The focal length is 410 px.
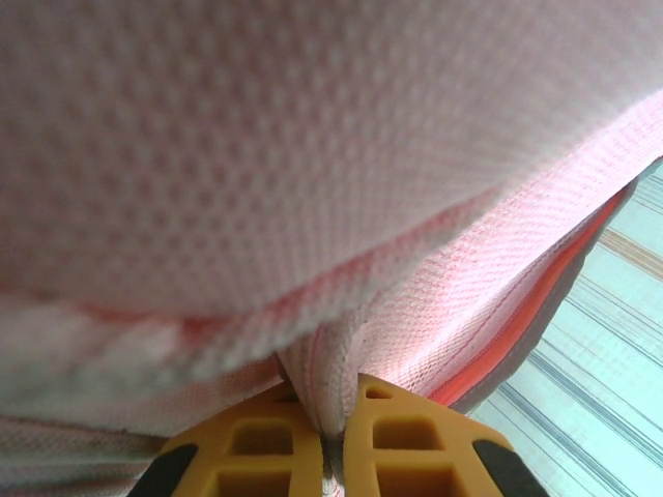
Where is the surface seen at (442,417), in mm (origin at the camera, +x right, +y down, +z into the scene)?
(20, 29, 70)

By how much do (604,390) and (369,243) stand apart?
0.706 m

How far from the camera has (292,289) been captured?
0.209ft

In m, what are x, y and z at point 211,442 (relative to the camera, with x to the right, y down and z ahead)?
(-0.019, 0.031, 0.065)

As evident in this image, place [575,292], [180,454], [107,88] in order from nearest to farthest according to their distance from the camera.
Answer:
1. [107,88]
2. [180,454]
3. [575,292]

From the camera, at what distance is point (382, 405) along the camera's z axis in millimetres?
75

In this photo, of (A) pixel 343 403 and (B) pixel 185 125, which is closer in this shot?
(B) pixel 185 125

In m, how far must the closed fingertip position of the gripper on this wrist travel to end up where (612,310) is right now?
0.686

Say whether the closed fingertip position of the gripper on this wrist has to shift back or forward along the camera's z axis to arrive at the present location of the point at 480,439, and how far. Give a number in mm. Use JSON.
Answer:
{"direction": "back", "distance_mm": 30}

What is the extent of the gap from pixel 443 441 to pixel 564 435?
69.6 cm

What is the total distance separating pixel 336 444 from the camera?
0.073 metres

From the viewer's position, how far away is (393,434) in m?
0.073

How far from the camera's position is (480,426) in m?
0.067

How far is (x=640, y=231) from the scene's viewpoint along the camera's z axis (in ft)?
2.050

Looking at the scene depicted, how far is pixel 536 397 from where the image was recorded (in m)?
0.642

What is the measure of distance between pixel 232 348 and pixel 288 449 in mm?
26

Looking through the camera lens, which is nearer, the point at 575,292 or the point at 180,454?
the point at 180,454

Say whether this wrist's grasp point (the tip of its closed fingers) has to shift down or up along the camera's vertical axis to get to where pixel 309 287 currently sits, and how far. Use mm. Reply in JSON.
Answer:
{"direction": "up", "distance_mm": 28}

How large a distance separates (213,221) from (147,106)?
0.015m

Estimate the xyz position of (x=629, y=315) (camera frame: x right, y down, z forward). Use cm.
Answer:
(45.6, 10.1, 60.8)

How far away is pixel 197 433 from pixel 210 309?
0.91 inches

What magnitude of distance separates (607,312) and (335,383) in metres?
0.706

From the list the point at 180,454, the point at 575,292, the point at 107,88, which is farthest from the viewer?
the point at 575,292

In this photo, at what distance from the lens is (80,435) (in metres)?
0.068

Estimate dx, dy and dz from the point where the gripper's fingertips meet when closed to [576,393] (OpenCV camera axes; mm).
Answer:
(380, 189, 525)

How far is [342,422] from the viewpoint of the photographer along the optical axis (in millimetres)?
69
